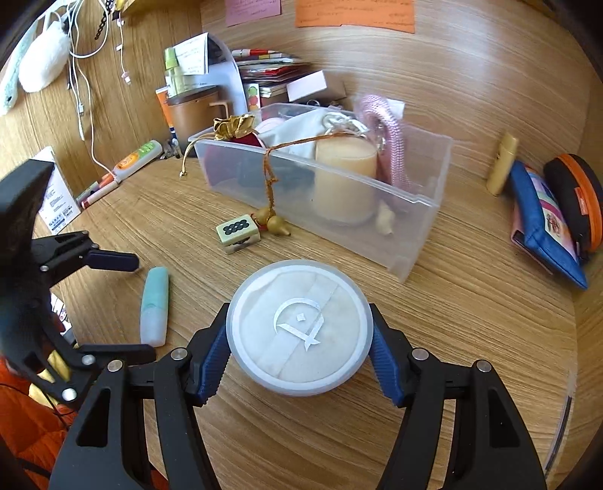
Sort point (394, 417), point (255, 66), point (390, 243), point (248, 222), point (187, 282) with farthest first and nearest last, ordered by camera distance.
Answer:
1. point (255, 66)
2. point (248, 222)
3. point (187, 282)
4. point (390, 243)
5. point (394, 417)

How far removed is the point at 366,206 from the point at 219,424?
169 mm

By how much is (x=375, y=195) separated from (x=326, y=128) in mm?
102

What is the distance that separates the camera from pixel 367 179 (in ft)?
0.445

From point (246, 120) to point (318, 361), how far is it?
0.233 meters

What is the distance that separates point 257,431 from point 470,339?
6.33 inches

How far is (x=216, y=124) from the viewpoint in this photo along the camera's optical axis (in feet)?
0.675

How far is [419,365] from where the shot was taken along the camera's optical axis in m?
0.066

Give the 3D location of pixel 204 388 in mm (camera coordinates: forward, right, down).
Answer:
(63, -31, 45)

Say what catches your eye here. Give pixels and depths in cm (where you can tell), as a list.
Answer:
- round white case (299, 328): 9.4 cm
- orange-rimmed case (576, 199)
- clear plastic box (414, 234)
- blue pouch (543, 218)

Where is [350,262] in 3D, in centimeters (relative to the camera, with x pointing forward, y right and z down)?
(18.9, 4.4, 1.0)

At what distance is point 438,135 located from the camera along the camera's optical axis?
0.202 m

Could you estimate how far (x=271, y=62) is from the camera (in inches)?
11.40

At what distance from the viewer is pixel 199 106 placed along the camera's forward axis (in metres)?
0.290

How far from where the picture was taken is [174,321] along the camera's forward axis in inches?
6.17

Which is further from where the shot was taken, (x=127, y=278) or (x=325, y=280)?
(x=127, y=278)

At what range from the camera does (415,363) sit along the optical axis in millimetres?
67
